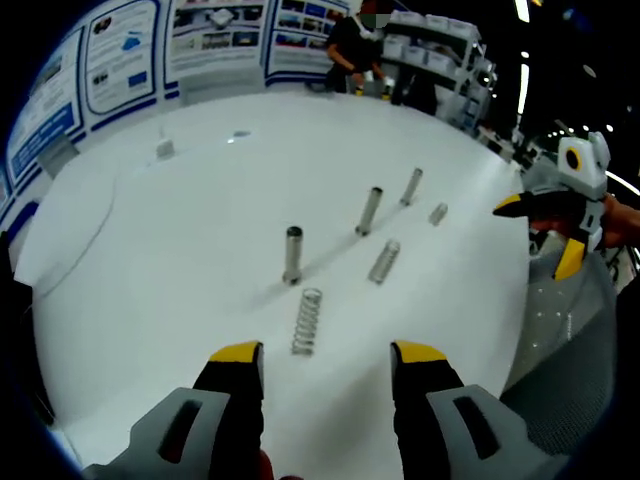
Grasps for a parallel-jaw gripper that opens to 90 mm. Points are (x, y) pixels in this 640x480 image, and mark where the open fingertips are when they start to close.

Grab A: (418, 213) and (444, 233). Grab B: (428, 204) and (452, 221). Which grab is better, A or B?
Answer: B

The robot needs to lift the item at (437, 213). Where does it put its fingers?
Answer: [[428, 208], [447, 223]]

